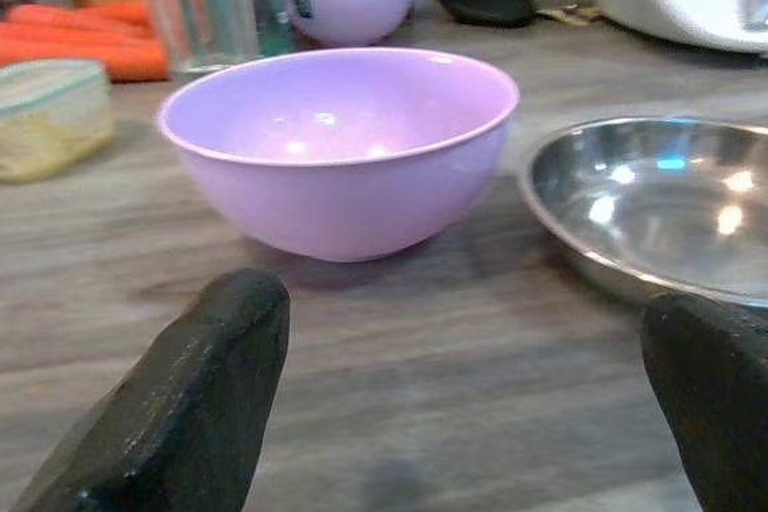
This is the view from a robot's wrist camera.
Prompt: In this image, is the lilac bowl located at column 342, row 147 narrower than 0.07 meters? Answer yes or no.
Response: no

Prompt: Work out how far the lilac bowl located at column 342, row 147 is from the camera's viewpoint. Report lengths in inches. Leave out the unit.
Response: 10.6

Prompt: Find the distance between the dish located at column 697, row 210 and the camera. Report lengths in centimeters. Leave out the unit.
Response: 23.2

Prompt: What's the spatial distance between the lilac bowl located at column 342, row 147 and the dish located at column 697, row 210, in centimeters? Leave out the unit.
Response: 16.5

